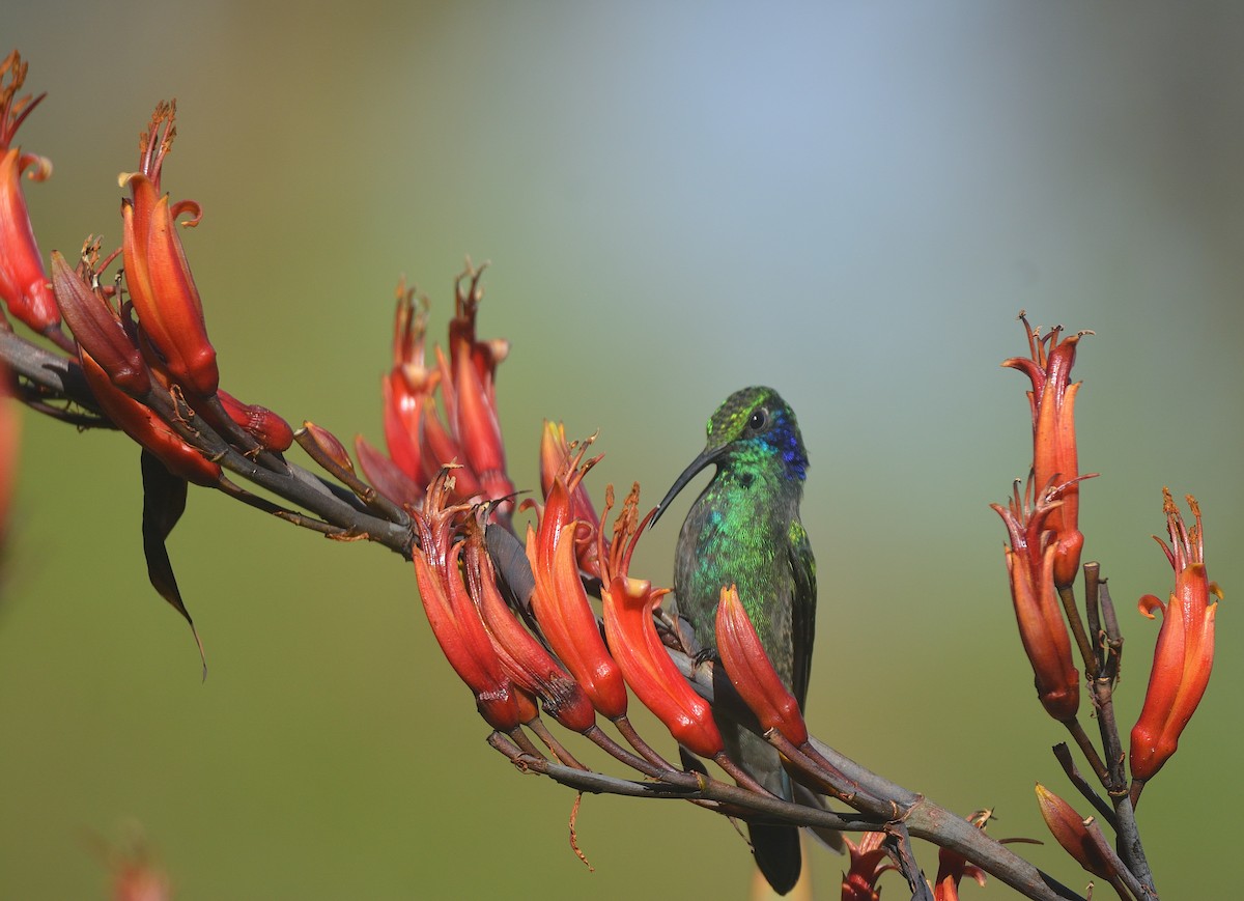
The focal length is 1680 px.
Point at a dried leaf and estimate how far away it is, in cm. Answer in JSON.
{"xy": [160, 528], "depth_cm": 31.7}
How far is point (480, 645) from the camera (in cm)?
30.5
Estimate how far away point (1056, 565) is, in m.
0.31
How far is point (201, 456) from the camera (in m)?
0.31
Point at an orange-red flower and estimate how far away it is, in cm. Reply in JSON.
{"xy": [164, 268], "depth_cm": 30.4}
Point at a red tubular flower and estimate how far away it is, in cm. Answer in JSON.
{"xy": [1176, 645], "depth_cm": 31.4}
